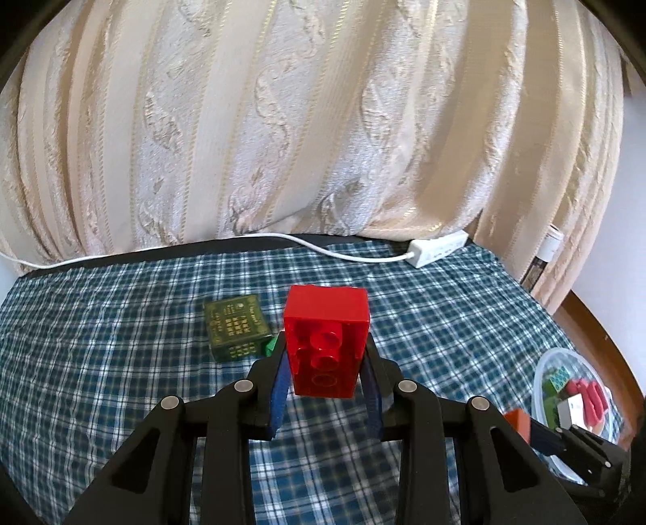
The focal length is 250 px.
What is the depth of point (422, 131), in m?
0.39
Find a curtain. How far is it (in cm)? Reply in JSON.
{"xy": [283, 121], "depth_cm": 32.1}
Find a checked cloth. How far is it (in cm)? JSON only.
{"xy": [121, 343], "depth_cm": 22.9}
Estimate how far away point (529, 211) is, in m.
0.46
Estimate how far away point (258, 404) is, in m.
0.07
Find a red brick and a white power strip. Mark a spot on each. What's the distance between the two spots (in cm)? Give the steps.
Red brick: at (326, 339), depth ≈ 9.4 cm
White power strip: at (438, 246), depth ≈ 43.3 cm
Gap in the image plane ≈ 22.9 cm
Depth gap = 43.3 − 9.4 = 33.9 cm
Distance = √(gap in the image plane² + depth gap²) = √(22.9² + 33.9²) = 40.9 cm
